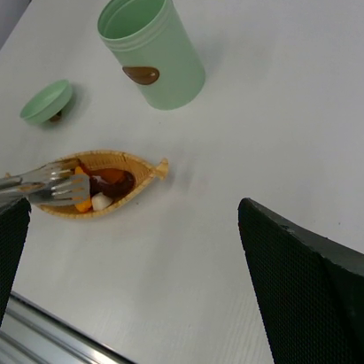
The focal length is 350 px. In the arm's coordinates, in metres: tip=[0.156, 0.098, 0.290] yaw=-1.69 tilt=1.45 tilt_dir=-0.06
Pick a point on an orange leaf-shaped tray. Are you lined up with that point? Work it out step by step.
Orange leaf-shaped tray: at (144, 167)
Going straight down, the gripper lands at: (249, 303)
Error right in the picture: about -0.102 m
Error up in the picture: about 0.167 m
Picture right, in the arm's axes = (cos(yaw), sin(yaw)) = (cos(-1.69), sin(-1.69)) = (-0.119, -0.993)
Picture up, in the arm's axes = (-sin(yaw), cos(yaw)) = (0.993, -0.119)
Move = error right * picture right + error up * picture up = -0.102 * (-0.119, -0.993) + 0.167 * (0.993, -0.119) = (0.178, 0.081) m
Goal = tip + move = (0.156, 0.098) + (0.178, 0.081) = (0.334, 0.179) m
Distance to move = sqrt(0.178^2 + 0.081^2) = 0.196 m
Lined up (within 0.02 m)? 0.196 >= 0.02, so no
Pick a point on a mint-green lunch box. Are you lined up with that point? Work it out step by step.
Mint-green lunch box: at (153, 49)
Going straight down, the gripper lands at: (249, 303)
Error right in the picture: about -0.051 m
Error up in the picture: about 0.287 m
Picture right, in the arm's axes = (cos(yaw), sin(yaw)) = (cos(-1.69), sin(-1.69)) = (-0.119, -0.993)
Picture up, in the arm's axes = (-sin(yaw), cos(yaw)) = (0.993, -0.119)
Move = error right * picture right + error up * picture up = -0.051 * (-0.119, -0.993) + 0.287 * (0.993, -0.119) = (0.291, 0.016) m
Goal = tip + move = (0.156, 0.098) + (0.291, 0.016) = (0.447, 0.114) m
Distance to move = sqrt(0.291^2 + 0.016^2) = 0.291 m
Lined up (within 0.02 m)? 0.291 >= 0.02, so no
